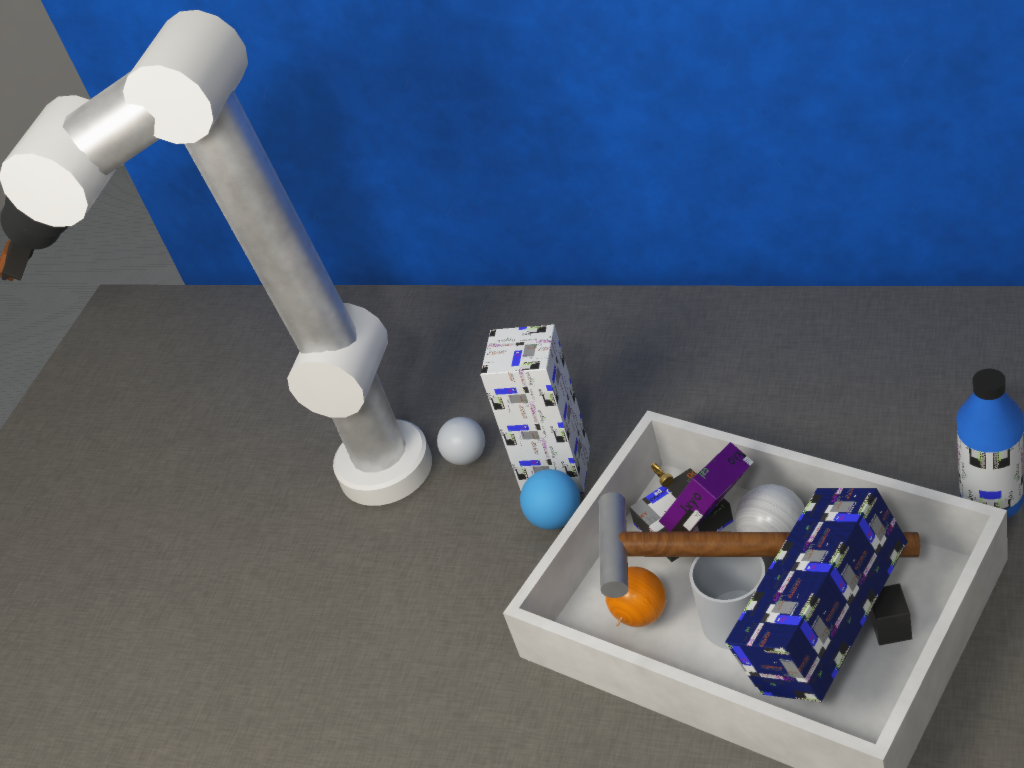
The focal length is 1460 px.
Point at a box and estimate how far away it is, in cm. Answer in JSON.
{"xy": [817, 593], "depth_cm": 130.4}
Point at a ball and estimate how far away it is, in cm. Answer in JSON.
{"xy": [549, 499], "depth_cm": 157.7}
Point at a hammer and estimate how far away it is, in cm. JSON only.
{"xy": [679, 544], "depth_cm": 141.2}
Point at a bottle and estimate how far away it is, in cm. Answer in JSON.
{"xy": [991, 444], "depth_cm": 141.4}
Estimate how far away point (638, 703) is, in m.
1.430
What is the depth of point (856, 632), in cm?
134.0
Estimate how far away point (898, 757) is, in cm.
128.5
